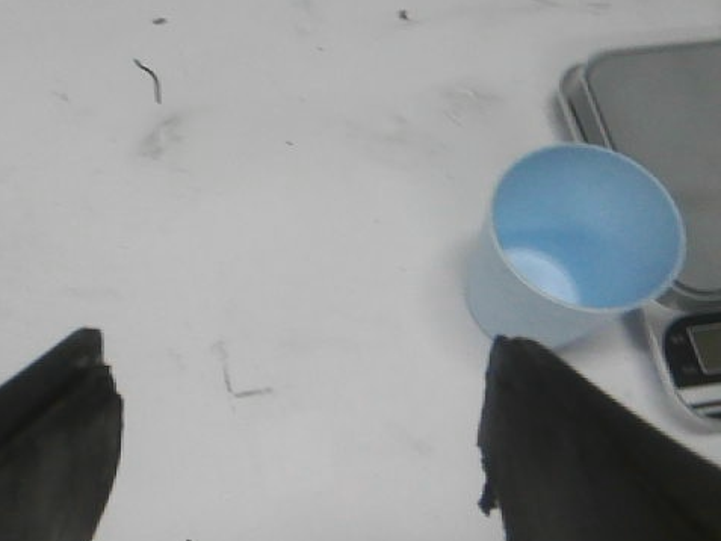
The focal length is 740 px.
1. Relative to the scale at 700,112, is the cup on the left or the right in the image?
Left
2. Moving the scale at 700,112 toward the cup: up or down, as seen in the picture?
Down
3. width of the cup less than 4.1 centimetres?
No
